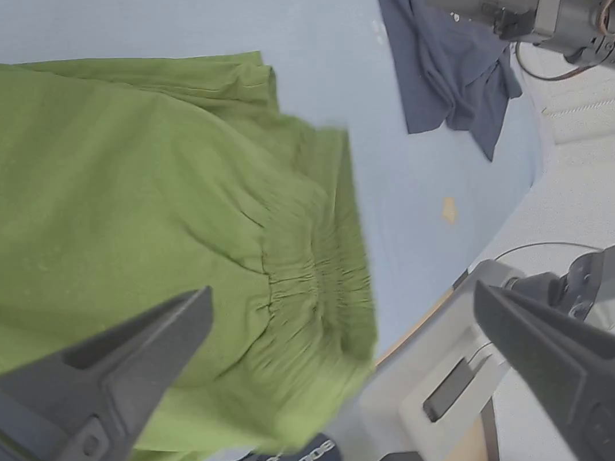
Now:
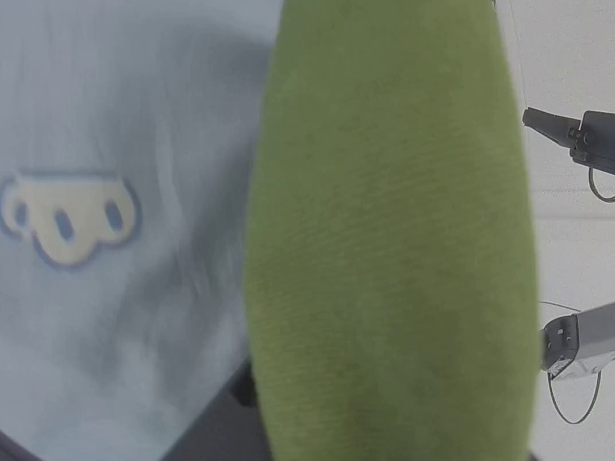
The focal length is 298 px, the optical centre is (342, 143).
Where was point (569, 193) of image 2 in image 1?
[602, 105]
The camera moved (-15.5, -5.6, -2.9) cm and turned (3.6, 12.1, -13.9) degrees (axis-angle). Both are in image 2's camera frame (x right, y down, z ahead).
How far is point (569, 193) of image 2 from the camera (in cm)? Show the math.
In image 1: (602, 105)
Lens distortion: too large to triangulate
Depth ≈ 65.3 cm
